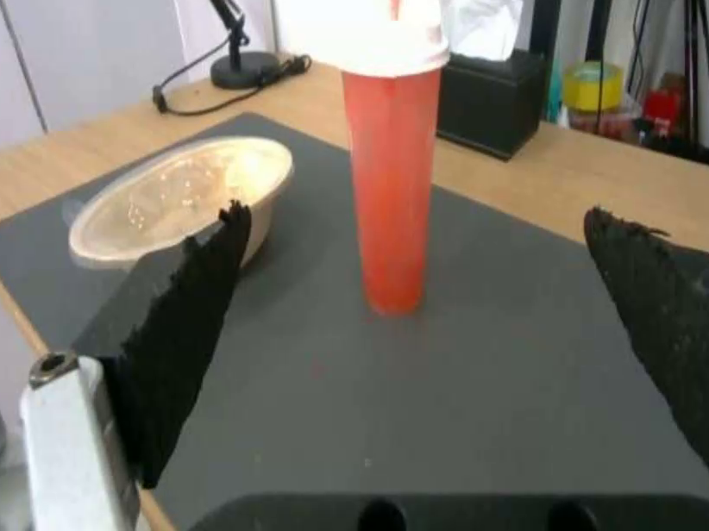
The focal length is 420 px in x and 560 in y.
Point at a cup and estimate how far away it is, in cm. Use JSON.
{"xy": [393, 170], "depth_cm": 32.2}
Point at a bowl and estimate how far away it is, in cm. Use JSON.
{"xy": [181, 190], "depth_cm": 45.1}
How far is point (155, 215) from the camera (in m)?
0.424
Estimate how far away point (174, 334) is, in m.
0.086
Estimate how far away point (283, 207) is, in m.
0.520
